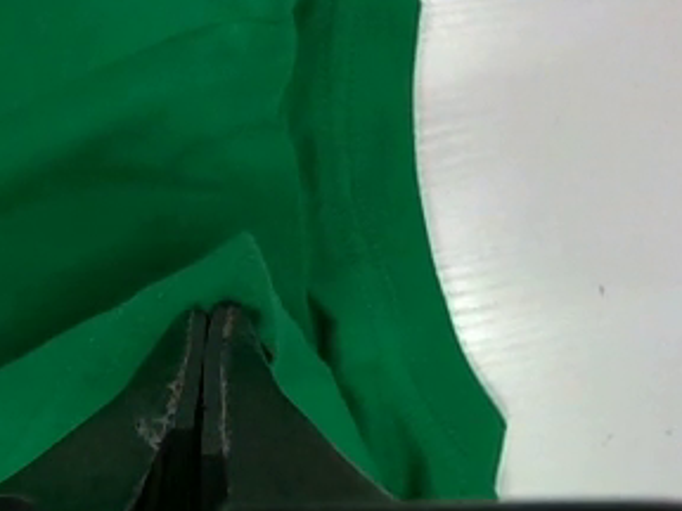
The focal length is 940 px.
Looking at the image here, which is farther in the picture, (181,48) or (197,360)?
(181,48)

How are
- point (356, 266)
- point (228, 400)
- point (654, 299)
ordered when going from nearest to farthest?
point (228, 400) < point (356, 266) < point (654, 299)

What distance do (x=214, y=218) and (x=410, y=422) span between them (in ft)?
0.282

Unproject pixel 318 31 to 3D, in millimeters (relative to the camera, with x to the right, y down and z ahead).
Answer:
(-6, -60, 247)

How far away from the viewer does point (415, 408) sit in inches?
11.17

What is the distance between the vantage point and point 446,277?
0.278 m

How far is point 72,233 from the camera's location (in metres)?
0.251

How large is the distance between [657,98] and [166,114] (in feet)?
0.455

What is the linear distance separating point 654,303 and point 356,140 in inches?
4.21

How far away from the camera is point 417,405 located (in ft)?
0.931

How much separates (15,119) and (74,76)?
20 mm

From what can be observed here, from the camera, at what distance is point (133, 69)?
9.36 inches

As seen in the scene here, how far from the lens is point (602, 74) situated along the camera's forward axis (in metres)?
0.268

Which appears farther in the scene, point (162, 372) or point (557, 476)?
point (557, 476)

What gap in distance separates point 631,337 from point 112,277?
15.7 cm

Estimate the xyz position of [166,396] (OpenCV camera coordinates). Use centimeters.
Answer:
(-1.9, 1.6, 10.4)

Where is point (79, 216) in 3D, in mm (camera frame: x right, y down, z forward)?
(-71, -11, 250)

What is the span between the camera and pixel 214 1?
0.760ft

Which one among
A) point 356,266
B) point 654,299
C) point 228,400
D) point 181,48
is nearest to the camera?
point 228,400

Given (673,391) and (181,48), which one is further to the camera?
(673,391)

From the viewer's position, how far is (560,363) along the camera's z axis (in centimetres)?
29.4

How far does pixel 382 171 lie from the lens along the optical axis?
262mm

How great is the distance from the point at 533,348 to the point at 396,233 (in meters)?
0.059
